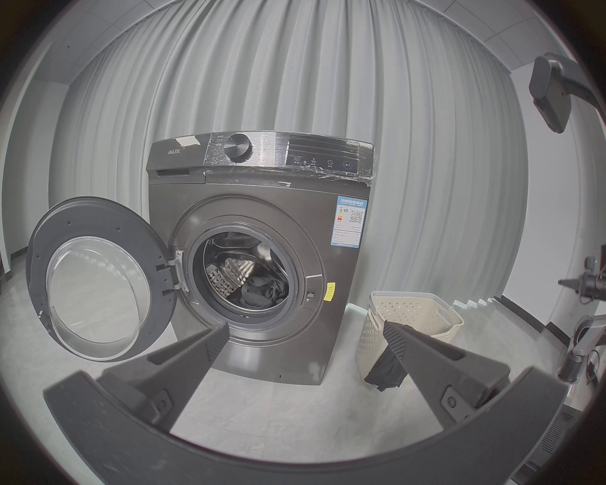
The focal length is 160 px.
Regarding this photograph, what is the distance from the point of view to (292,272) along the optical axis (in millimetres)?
394

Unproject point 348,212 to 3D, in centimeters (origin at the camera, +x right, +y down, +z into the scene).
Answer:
(9.9, -6.5, 34.6)

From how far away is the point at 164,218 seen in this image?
0.370 m

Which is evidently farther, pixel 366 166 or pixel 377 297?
pixel 377 297

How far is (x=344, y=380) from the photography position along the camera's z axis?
0.567m

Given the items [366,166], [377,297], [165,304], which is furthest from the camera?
[377,297]

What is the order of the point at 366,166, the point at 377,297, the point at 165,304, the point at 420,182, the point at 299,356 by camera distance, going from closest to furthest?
the point at 366,166, the point at 165,304, the point at 299,356, the point at 377,297, the point at 420,182

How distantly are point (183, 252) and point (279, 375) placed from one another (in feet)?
1.831

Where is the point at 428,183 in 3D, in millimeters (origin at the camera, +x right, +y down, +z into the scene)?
(748, -349, 799)

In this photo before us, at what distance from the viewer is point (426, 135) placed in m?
0.717

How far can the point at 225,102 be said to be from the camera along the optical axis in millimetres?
692

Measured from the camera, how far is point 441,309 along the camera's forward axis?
0.585 metres

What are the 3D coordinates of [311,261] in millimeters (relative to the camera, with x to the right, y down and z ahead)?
(19, 48, 388)

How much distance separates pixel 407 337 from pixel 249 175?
1.202ft

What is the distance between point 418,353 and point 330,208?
1.022ft

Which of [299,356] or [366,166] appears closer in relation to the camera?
[366,166]

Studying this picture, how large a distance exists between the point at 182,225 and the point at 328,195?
15.09 inches

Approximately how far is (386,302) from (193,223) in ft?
2.667

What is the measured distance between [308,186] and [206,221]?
0.268 metres

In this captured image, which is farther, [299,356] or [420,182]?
[420,182]

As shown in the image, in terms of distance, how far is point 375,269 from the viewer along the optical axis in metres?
0.996

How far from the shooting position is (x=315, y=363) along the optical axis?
48.4 centimetres

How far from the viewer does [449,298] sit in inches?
40.35
